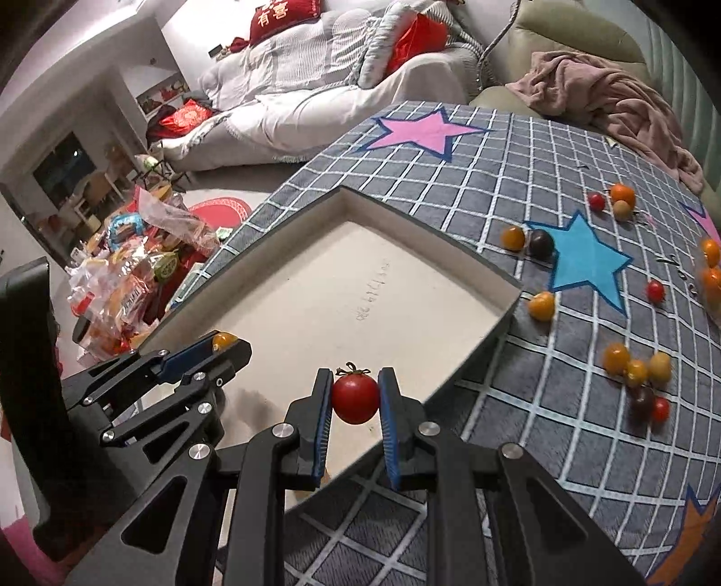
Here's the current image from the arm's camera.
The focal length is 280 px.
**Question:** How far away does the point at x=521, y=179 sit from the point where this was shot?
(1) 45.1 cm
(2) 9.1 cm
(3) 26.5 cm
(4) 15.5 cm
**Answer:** (3)

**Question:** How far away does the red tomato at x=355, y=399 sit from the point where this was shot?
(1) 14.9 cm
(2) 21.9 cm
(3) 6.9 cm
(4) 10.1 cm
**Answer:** (4)

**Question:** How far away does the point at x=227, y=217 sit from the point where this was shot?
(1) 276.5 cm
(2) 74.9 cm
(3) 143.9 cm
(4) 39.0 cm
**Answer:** (2)

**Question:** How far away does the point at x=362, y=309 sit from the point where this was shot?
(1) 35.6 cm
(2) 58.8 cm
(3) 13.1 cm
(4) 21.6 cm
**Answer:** (4)

